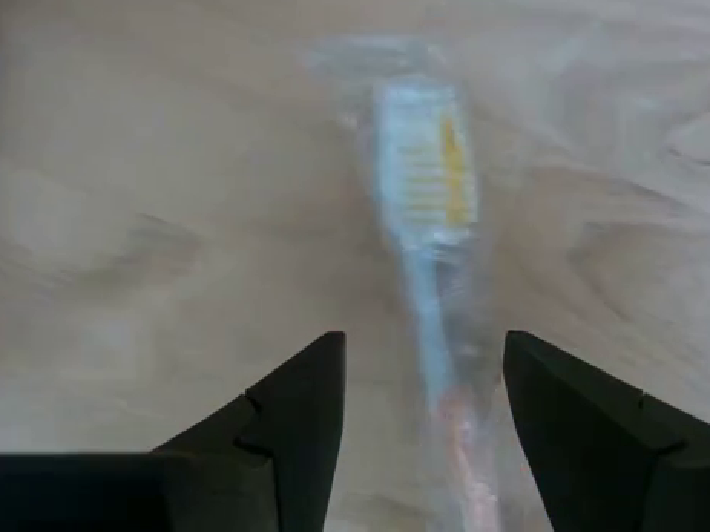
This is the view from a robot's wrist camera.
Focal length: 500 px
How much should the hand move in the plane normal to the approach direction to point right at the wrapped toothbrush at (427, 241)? 0.1 inches right, 0.8 inches up
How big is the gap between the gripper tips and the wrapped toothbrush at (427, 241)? 0.9 inches
